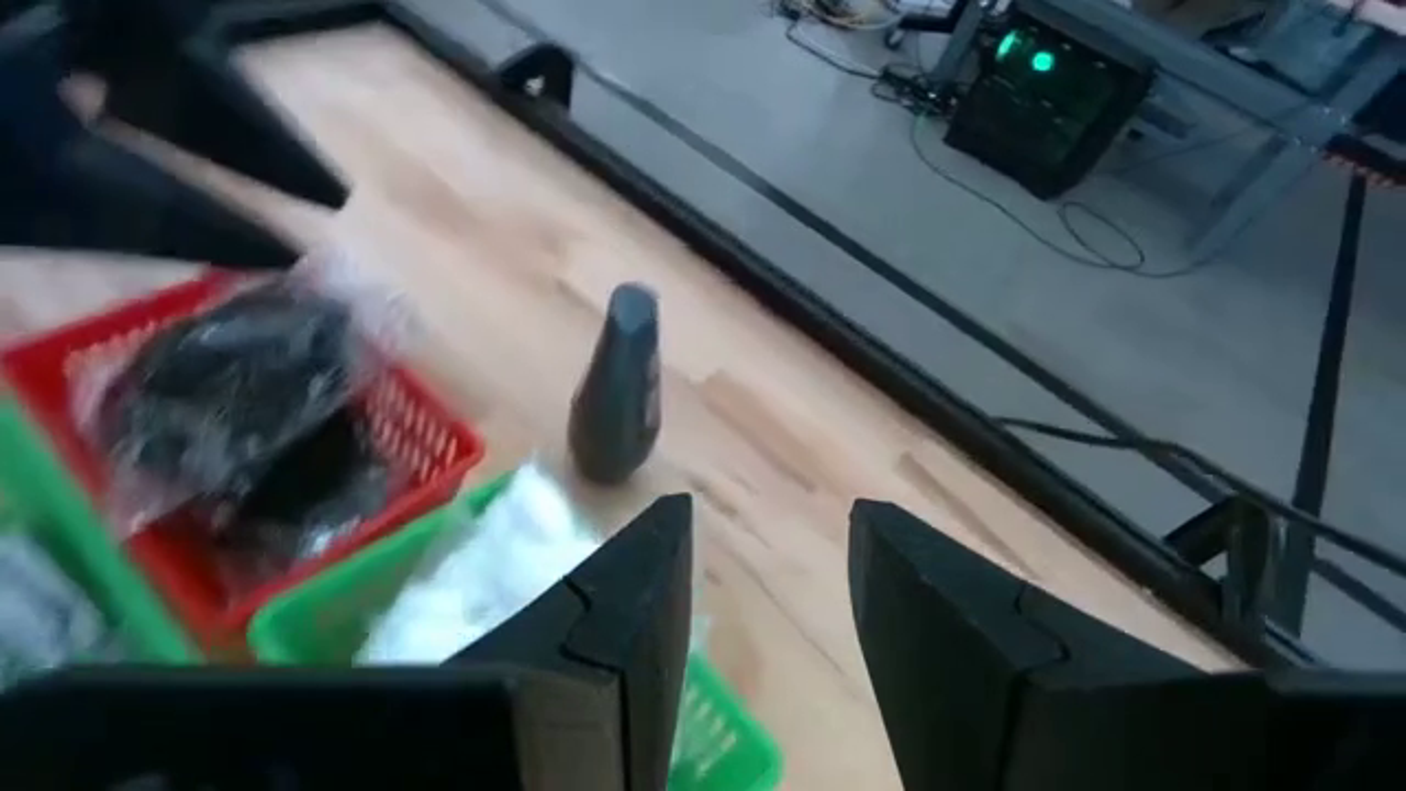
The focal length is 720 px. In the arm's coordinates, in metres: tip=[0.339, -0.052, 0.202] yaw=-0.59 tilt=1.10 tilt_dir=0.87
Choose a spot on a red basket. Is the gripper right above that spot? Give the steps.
Red basket: pixel (427, 442)
Spot straight below the gripper: below the image
Offset right in the image ~ -0.090 m
Offset up in the image ~ 0.126 m
Image right, in the arm's axes = (cos(yaw), sin(yaw)) = (cos(-0.59), sin(-0.59)) = (0.831, -0.556)
Image up, in the arm's axes = (-sin(yaw), cos(yaw)) = (0.556, 0.831)
Move = offset right * image right + offset up * image up = -0.090 * (0.831, -0.556) + 0.126 * (0.556, 0.831) = (-0.005, 0.155) m
Goal = tip + move = (0.339, -0.052) + (-0.005, 0.155) = (0.334, 0.103) m
Distance to move = sqrt((-0.005)**2 + 0.155**2) = 0.155 m
Lined up (within 0.02 m)? 0.155 >= 0.02, so no
